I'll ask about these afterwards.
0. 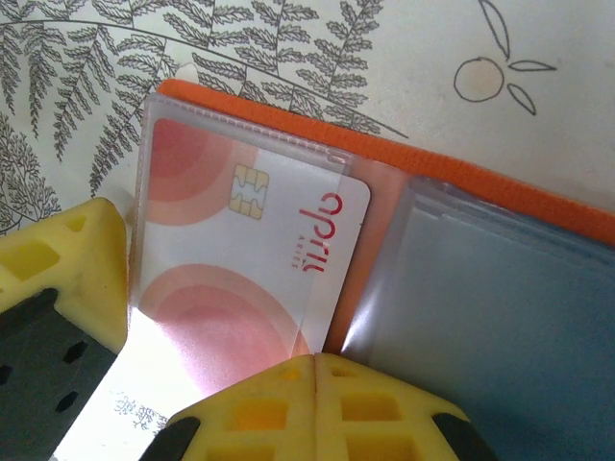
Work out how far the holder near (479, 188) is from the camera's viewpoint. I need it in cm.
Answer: 7
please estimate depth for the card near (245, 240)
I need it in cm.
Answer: 9
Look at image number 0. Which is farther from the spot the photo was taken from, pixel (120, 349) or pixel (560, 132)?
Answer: pixel (120, 349)
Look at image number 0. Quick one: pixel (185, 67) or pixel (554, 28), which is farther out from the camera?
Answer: pixel (185, 67)
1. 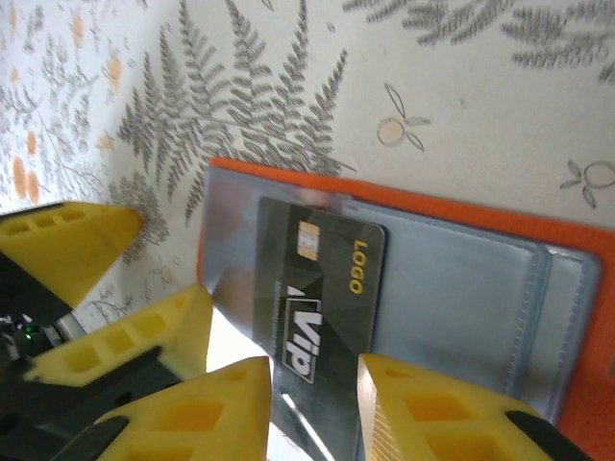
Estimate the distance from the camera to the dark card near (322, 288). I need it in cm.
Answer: 13
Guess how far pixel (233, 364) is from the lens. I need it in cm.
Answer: 8
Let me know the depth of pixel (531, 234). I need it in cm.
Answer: 9
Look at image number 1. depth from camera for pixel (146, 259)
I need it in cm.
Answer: 21
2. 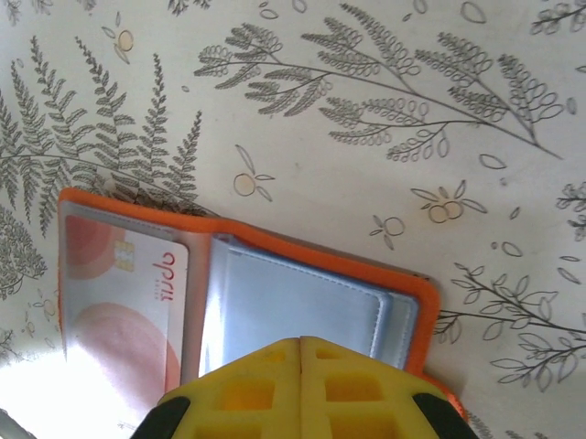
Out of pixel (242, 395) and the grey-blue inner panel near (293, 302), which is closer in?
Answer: pixel (242, 395)
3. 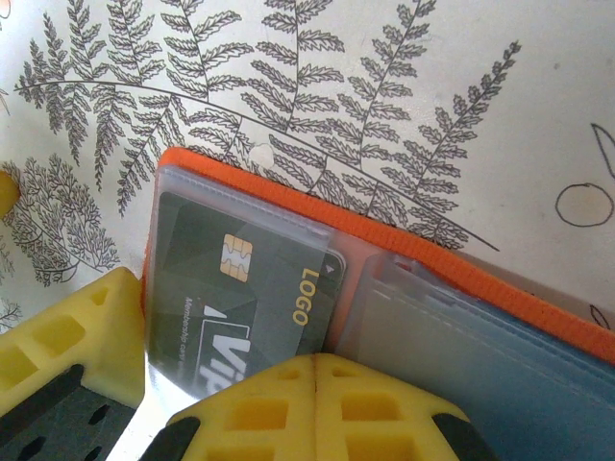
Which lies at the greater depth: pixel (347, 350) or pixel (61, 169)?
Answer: pixel (61, 169)
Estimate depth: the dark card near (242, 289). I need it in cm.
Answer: 10
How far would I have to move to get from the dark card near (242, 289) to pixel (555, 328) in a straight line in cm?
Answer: 7
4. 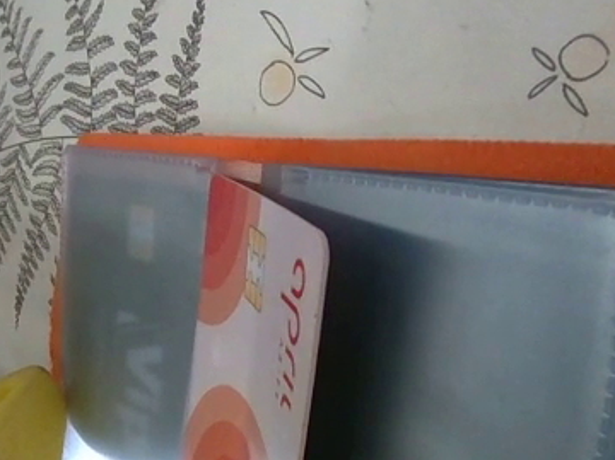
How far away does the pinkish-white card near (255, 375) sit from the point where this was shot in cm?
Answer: 9
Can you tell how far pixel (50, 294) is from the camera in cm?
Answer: 17
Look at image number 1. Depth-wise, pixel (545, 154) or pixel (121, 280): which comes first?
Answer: pixel (545, 154)
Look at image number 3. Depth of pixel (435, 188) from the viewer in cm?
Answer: 8
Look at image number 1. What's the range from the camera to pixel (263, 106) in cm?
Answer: 14
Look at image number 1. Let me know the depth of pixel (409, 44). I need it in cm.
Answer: 10
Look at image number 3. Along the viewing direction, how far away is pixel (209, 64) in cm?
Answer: 9
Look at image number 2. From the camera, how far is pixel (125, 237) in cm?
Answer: 13
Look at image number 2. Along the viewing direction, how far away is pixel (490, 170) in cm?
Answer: 9
